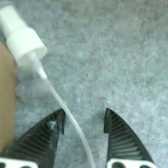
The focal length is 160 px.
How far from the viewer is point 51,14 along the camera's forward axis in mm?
131

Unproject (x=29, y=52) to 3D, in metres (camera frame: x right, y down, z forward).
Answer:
(-0.037, -0.022, 0.106)

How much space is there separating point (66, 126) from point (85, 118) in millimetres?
16

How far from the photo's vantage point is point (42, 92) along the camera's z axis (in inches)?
4.82

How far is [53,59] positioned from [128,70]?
0.212 feet

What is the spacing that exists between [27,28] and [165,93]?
0.408 ft

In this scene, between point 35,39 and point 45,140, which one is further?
point 35,39

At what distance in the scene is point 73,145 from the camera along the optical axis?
0.121m

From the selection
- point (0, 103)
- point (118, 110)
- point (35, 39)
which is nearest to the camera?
point (0, 103)

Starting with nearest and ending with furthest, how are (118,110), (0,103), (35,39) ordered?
1. (0,103)
2. (35,39)
3. (118,110)

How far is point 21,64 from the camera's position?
0.377 feet

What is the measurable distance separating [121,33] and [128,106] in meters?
0.064

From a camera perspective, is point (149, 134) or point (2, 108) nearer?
point (2, 108)

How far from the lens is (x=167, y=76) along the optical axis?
0.142 metres

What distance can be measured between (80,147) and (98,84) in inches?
2.06

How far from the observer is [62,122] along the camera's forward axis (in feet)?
0.359

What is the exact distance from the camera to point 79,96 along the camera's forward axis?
0.127 m

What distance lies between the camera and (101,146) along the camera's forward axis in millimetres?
124

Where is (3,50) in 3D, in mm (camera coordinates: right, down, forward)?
(-45, -19, 88)

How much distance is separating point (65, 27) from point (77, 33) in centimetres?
1.1

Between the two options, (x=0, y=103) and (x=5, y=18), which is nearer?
(x=0, y=103)

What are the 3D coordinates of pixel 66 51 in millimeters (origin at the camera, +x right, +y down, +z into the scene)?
(-14, -27, 130)

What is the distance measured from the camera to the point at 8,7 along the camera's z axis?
0.119 meters
